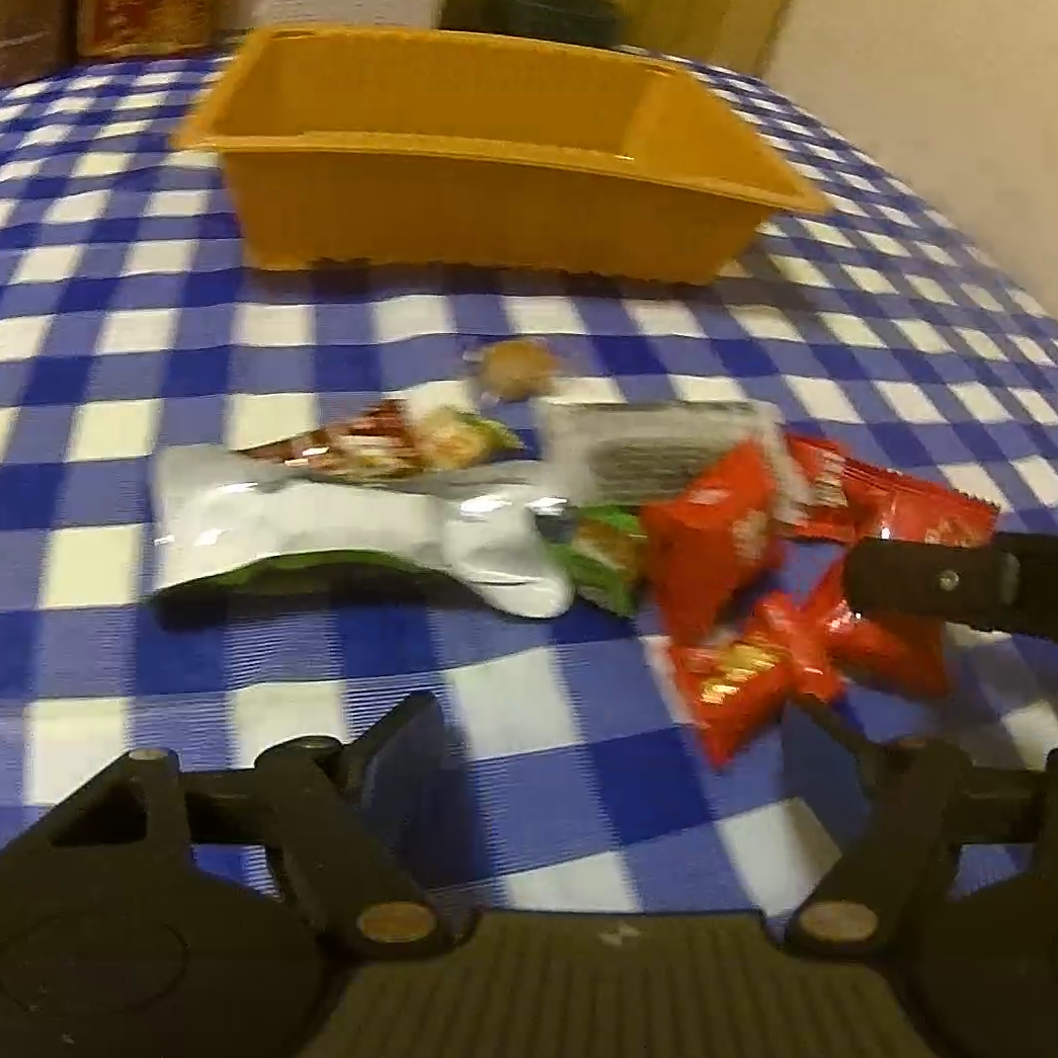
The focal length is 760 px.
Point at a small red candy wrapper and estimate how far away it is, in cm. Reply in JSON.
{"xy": [714, 537], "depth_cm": 19.6}
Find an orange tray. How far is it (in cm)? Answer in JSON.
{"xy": [364, 144], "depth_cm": 23.7}
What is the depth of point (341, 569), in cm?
19.7
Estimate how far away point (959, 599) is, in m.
0.14
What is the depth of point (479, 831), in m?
0.16
